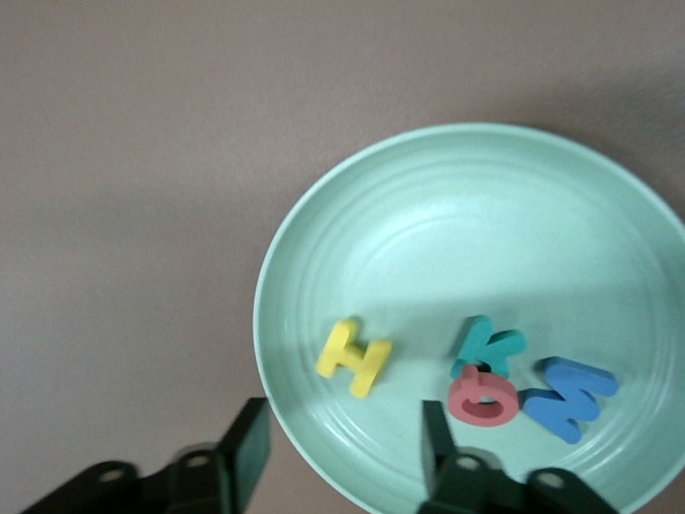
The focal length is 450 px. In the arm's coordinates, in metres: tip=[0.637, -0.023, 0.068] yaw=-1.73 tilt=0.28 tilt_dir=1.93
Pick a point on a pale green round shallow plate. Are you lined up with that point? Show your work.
Pale green round shallow plate: pixel (483, 205)
Where the gripper would land: (382, 362)
Error right in the image ≈ 0.047 m
Error up in the image ≈ 0.078 m
Image right, in the arm's axes = (cos(yaw), sin(yaw)) = (cos(-1.73), sin(-1.73)) = (-0.159, -0.987)
Image up, in the arm's axes = (-sin(yaw), cos(yaw)) = (0.987, -0.159)
Move = error right × image right + error up × image up = 0.047 × (-0.159, -0.987) + 0.078 × (0.987, -0.159) = (0.070, -0.059) m
Target = tip + move = (0.637, -0.023) + (0.070, -0.059) = (0.707, -0.082) m
Distance to move = √(0.070² + (-0.059)²) = 0.092 m
Lined up (within 0.02 m)? 0.092 ≥ 0.02, so no
